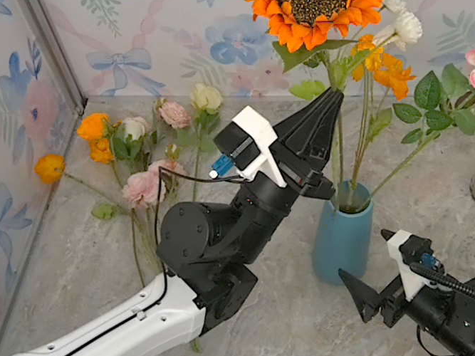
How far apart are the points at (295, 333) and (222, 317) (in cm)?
36.2
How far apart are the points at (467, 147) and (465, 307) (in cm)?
59.4
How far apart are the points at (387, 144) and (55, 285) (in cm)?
70.6
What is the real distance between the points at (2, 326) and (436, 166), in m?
0.884
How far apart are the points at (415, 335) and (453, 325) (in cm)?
11.1
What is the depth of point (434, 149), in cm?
114.3
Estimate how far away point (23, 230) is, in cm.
106.1
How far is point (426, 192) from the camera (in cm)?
107.9
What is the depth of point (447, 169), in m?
1.117
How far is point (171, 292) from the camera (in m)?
0.536
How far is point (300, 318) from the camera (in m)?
0.909
